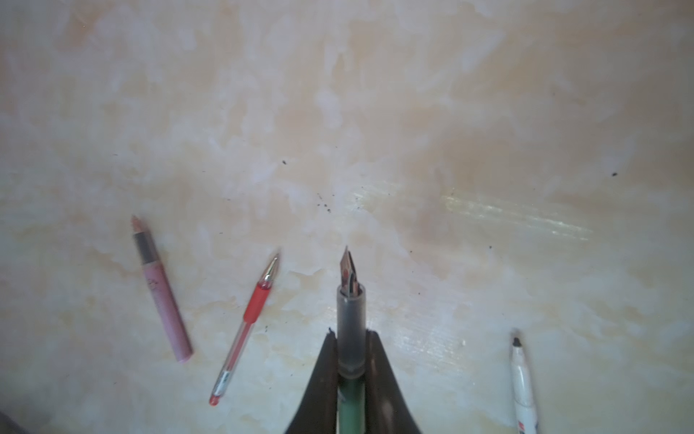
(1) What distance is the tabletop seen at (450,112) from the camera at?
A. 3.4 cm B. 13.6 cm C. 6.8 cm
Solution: B
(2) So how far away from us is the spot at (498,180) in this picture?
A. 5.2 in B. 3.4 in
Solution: A
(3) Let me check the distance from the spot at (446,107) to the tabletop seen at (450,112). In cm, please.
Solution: 0.4 cm
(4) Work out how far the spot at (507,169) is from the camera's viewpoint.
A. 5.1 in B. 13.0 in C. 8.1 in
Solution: A
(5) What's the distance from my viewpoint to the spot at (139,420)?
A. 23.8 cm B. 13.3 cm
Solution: A
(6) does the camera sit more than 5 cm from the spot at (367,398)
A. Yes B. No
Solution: A
